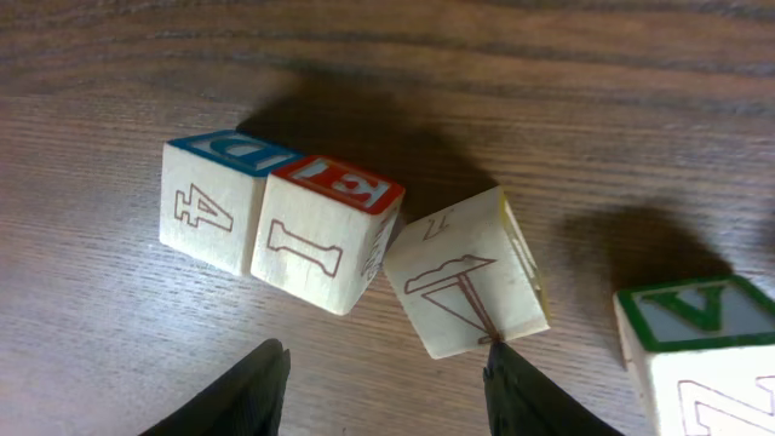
Measure how far the pale block seen at x=329, y=211 is from the gripper's fingertips.
=> about 0.038 m
